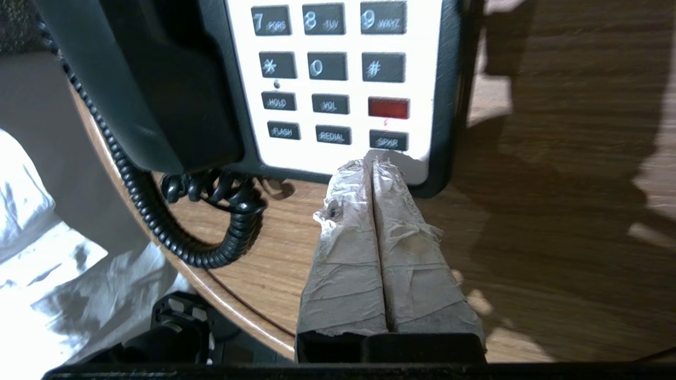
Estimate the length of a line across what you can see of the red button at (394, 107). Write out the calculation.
True span ≈ 1.4 cm
Opposite edges: (369, 106), (408, 108)
Span in pixels = sqrt((408 - 369)^2 + (108 - 106)^2) = 39 px
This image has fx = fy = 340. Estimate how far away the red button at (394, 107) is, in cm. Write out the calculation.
Distance from the camera = focal length * true span / span in pixels = 340 * 1.4 / 39 = 12.2 cm
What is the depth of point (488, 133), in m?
0.144
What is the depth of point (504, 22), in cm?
12.4
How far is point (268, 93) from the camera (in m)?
0.137
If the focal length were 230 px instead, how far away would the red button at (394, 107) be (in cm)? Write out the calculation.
Distance from the camera = focal length * true span / span in pixels = 230 * 1.4 / 39 = 8.3 cm
